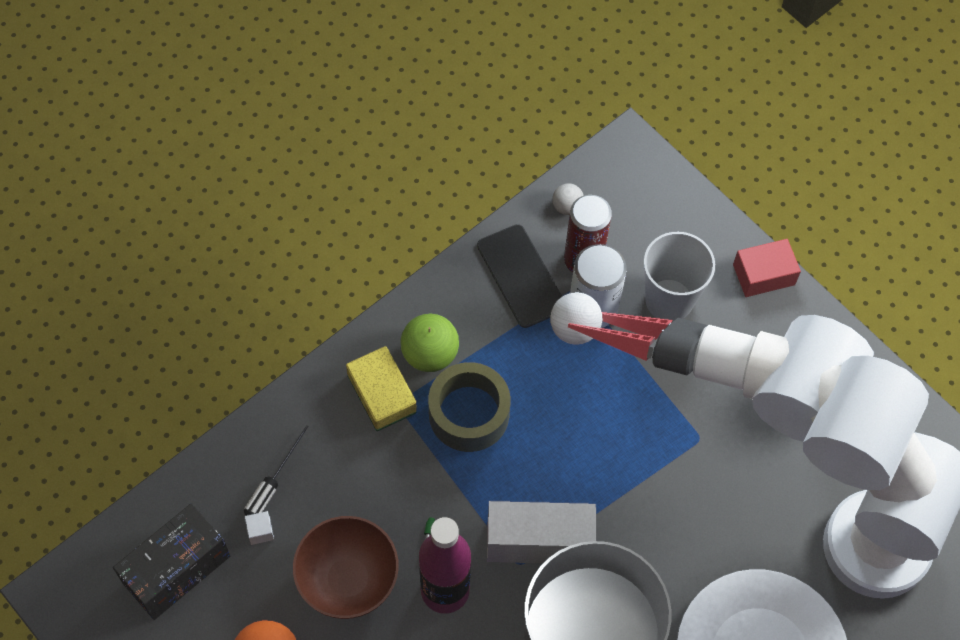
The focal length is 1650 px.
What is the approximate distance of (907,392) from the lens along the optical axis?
176.2 centimetres

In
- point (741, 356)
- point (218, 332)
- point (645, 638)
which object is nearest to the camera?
point (741, 356)

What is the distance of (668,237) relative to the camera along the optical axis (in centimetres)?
211.9

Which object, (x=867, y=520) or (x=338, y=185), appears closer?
(x=867, y=520)

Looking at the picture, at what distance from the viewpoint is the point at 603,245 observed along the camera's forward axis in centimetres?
209.2

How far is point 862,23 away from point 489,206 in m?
0.887

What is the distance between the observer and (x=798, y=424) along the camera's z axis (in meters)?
1.847

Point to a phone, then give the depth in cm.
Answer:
[520, 274], 219.8 cm

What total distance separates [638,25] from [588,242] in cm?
138.2

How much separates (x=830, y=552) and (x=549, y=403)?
0.398 meters

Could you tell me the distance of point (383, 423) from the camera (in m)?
2.092

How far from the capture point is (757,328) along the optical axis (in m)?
2.179

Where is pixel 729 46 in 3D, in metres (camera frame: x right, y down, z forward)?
(0.510, -0.559, 3.372)

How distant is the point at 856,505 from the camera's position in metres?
2.039

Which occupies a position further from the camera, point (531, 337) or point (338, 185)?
point (338, 185)

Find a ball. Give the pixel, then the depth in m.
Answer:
(575,314), 1.915 m

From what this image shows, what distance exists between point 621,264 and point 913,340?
120.2cm

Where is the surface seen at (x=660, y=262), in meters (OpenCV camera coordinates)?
(0.237, -0.075, 2.162)

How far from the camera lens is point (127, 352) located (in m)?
3.056
